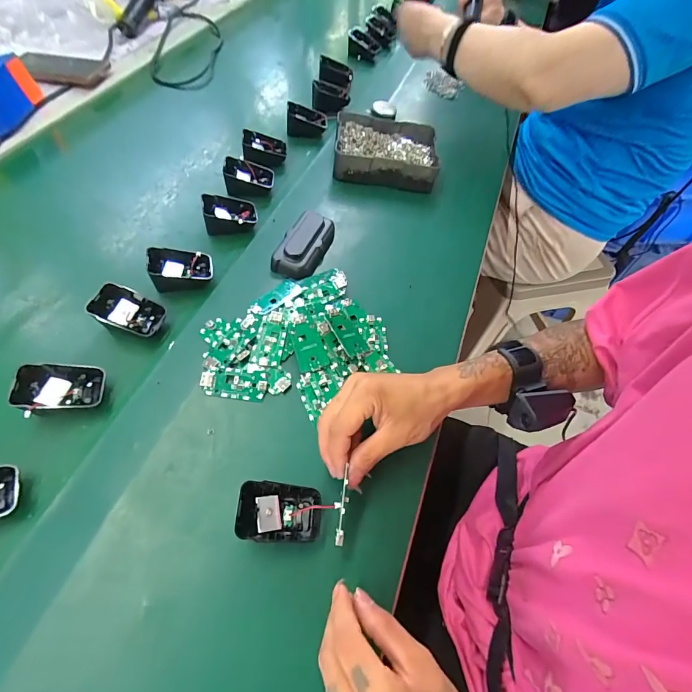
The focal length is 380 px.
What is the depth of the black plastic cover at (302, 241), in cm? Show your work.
Edge pixels: (324, 216), (283, 277)
Real span ≈ 9.4 cm
Apparent span = √((324 − 283)² + (277 − 216)²) = 73 px
Depth = focal length × real span / apparent span = 380 × 9.4 / 73 = 48.9 cm
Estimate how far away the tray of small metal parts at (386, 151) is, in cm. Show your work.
Edge pixels: (334, 146), (439, 162)
Real span ≈ 16.7 cm
Apparent span = √((439 − 334)² + (162 − 146)²) = 106 px
Depth = focal length × real span / apparent span = 380 × 16.7 / 106 = 59.9 cm
